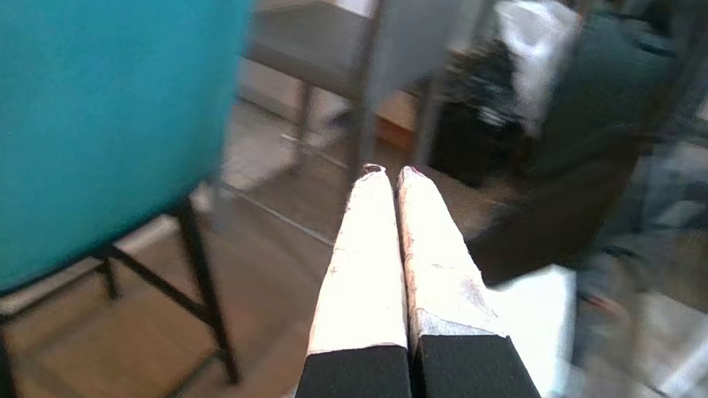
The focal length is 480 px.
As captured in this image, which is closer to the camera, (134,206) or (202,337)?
(134,206)

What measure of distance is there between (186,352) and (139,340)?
10.7 centimetres

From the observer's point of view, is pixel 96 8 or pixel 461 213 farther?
pixel 461 213

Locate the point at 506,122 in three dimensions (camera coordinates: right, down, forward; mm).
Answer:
(544, -273, 1682)

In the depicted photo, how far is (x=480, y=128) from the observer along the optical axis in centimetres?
167.5

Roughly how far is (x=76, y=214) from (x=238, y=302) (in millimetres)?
776

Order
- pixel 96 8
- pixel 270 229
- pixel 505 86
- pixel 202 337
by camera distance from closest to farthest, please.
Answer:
pixel 96 8 → pixel 202 337 → pixel 270 229 → pixel 505 86

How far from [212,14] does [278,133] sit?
1422 millimetres

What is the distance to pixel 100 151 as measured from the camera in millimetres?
396

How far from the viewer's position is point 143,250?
1.234m

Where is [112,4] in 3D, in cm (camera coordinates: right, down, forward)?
(-16.8, -13.6, 32.9)

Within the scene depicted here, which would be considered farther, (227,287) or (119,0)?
(227,287)

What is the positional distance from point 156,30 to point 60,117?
10.0 cm

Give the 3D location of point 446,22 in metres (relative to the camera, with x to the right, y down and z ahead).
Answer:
(0.202, -0.386, 1.037)

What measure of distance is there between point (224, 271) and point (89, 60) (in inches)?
37.30

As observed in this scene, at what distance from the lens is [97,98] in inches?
14.32

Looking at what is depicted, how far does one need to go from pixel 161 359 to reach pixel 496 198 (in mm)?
1262

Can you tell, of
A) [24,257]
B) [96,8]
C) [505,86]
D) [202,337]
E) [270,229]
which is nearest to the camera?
[96,8]

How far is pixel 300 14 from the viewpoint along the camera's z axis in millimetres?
1159

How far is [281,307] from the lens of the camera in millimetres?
1163

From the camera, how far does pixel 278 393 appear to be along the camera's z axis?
0.981 metres

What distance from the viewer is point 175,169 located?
502 millimetres

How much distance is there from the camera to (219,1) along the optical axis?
0.423 m
